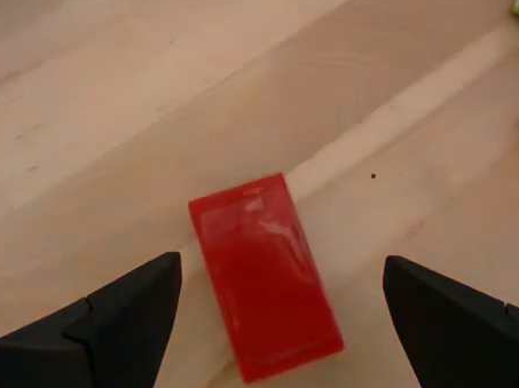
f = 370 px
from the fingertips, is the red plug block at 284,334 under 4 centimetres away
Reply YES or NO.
YES.
